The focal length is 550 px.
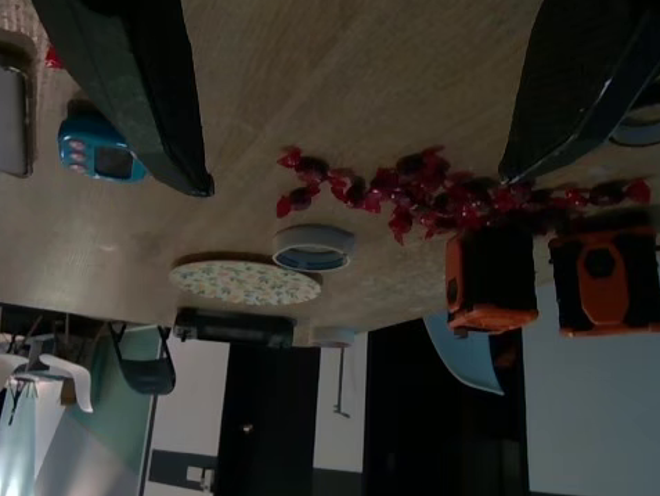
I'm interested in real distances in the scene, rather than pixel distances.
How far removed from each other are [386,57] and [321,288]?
0.458 metres

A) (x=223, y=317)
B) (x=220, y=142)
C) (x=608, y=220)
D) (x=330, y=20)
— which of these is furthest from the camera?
(x=223, y=317)

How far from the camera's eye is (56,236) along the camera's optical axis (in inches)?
22.52

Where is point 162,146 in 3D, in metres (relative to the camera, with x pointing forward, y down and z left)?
(0.084, -0.016, 0.026)

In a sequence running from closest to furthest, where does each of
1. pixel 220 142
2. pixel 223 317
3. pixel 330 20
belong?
1. pixel 330 20
2. pixel 220 142
3. pixel 223 317

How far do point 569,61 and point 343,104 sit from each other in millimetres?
249

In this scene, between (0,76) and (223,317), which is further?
(223,317)

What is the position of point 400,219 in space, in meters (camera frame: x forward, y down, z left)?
(0.472, -0.024, -0.059)

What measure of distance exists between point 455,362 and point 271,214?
814mm

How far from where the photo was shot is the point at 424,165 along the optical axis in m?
0.382

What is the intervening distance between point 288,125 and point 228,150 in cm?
5.5

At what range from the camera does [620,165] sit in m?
0.387

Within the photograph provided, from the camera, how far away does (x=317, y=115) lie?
33.9cm

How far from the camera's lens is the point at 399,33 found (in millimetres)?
268

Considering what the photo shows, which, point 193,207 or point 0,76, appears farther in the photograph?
point 193,207

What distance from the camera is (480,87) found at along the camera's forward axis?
0.308m

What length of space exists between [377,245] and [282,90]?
26.9 centimetres

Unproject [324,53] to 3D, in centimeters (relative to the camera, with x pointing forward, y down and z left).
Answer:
(28.3, -9.9, 0.3)

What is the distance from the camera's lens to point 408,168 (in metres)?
0.386

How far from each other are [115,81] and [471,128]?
304mm

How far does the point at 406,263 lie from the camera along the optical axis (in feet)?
2.001

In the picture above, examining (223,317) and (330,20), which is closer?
(330,20)

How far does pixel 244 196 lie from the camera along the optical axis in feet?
1.498
